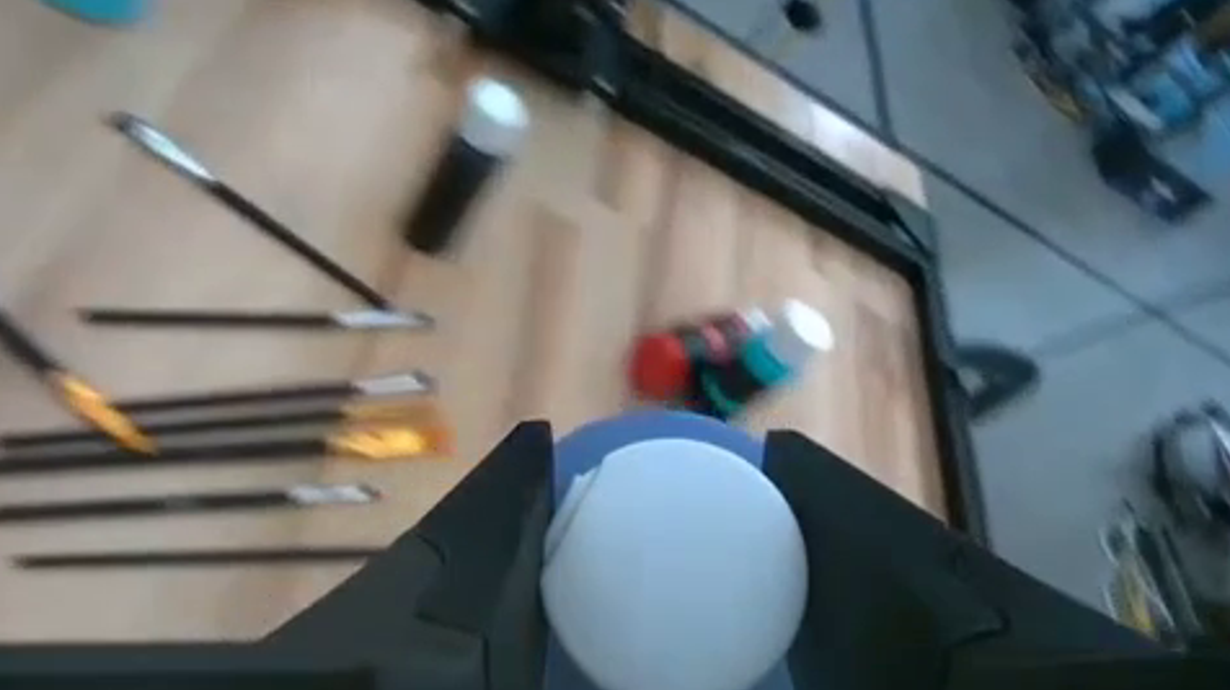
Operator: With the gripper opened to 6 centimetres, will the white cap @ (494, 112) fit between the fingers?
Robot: yes
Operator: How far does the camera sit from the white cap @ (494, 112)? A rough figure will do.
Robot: Around 38 centimetres.
